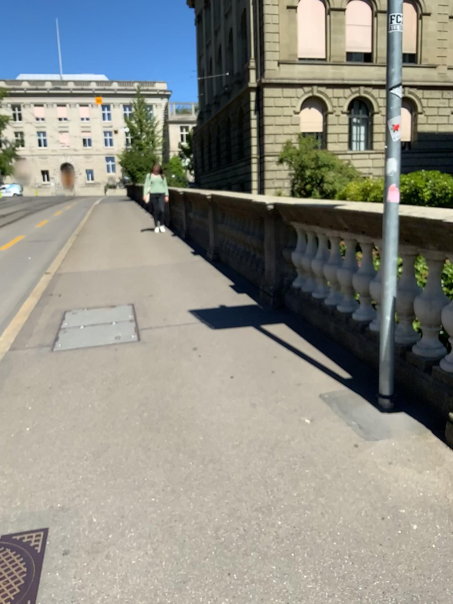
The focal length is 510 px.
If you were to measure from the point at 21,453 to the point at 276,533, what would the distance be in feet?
4.61

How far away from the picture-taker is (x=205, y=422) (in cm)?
281

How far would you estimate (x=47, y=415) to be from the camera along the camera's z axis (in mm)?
2982

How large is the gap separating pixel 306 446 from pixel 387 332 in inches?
40.1

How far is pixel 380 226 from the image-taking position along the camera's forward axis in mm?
3129

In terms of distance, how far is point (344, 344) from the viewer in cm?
379

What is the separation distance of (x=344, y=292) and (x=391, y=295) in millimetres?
756

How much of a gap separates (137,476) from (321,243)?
262cm

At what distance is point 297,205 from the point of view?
14.2 feet

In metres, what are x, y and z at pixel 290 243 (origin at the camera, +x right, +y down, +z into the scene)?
(0.60, -0.55, 4.88)

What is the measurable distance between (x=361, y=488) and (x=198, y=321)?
2.76 metres

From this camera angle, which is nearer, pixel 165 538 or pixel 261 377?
pixel 165 538

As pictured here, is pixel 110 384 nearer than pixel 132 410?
No

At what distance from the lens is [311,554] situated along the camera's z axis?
1.80m

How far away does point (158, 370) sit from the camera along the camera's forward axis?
11.8 ft

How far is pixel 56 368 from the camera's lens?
3730 mm

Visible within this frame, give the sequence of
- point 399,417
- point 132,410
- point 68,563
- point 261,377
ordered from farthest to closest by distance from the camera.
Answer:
point 261,377, point 132,410, point 399,417, point 68,563

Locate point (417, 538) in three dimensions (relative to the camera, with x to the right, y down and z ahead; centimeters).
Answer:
(69, 87, 186)

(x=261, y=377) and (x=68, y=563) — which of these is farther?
(x=261, y=377)

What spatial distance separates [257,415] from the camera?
2.85 metres

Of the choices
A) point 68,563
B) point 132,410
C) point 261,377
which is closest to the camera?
point 68,563

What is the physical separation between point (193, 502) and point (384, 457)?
3.00ft

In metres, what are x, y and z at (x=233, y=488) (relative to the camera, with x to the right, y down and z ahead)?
(0.03, 0.82, 2.20)
